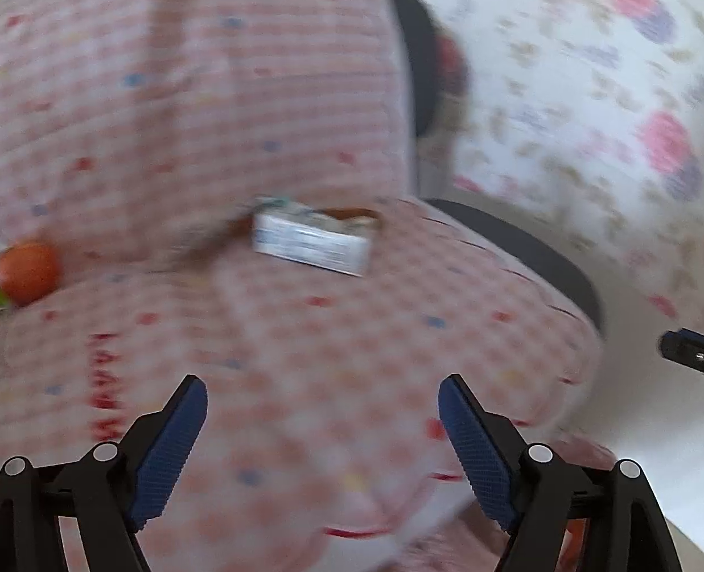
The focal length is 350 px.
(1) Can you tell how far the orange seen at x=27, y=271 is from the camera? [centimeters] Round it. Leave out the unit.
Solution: 24
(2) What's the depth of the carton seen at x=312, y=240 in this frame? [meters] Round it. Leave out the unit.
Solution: 0.33
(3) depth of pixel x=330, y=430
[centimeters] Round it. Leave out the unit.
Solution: 20
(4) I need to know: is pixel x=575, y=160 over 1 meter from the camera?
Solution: no
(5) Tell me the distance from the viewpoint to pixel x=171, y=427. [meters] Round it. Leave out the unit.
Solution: 0.08
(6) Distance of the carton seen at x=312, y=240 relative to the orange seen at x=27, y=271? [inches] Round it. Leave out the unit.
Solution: 12
